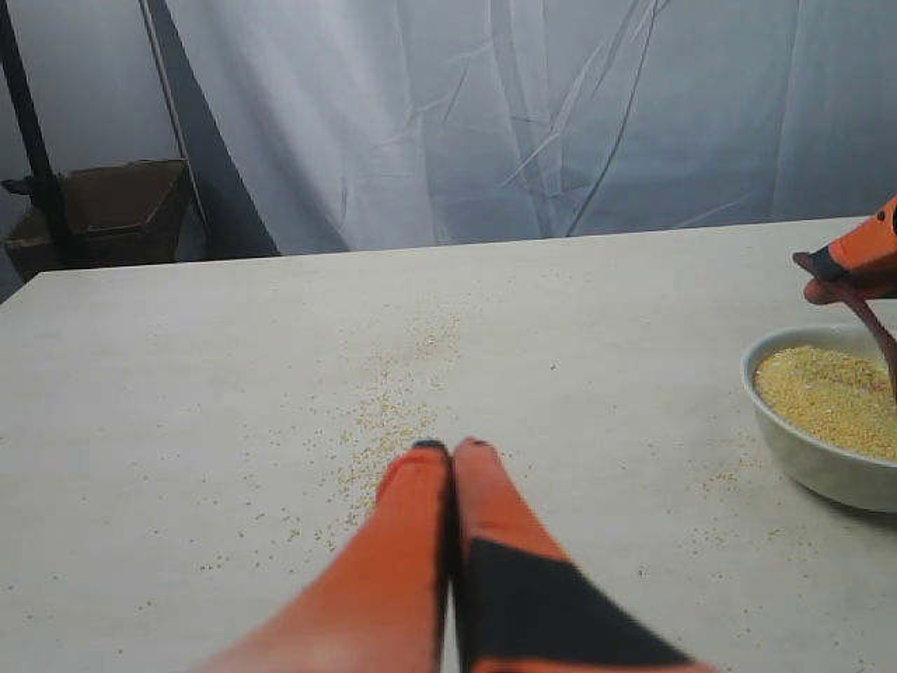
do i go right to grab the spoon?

Yes

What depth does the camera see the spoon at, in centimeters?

I'd say 38.5 centimetres.

